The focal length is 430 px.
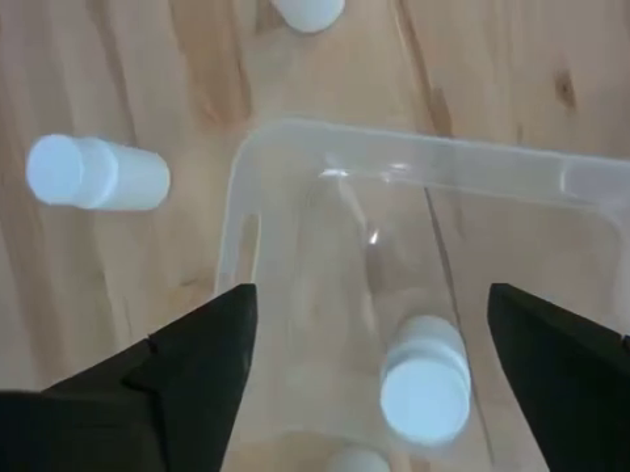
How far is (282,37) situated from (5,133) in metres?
0.220

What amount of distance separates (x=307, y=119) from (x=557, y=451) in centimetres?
22.0

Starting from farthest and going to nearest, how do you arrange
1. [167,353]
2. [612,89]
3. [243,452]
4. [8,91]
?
[8,91] > [243,452] > [612,89] > [167,353]

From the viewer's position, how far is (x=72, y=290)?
0.311m

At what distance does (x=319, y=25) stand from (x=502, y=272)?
0.178 meters

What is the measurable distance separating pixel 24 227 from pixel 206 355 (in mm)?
314

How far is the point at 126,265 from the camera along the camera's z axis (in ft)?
0.978

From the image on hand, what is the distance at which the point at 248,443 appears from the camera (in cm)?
28.0

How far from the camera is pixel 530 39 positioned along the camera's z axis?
0.226 m

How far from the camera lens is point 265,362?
27.1 cm

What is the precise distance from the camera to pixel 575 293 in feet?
0.729

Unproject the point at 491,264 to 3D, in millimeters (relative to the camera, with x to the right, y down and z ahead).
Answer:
(99, 16, 233)

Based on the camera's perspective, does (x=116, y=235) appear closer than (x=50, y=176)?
No

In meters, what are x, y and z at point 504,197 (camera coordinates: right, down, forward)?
(0.105, -0.022, 0.231)

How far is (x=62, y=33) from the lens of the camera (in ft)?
1.020

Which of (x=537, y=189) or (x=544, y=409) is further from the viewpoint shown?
(x=537, y=189)

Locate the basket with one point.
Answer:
[529, 249]

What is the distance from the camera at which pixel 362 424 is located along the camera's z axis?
256 mm
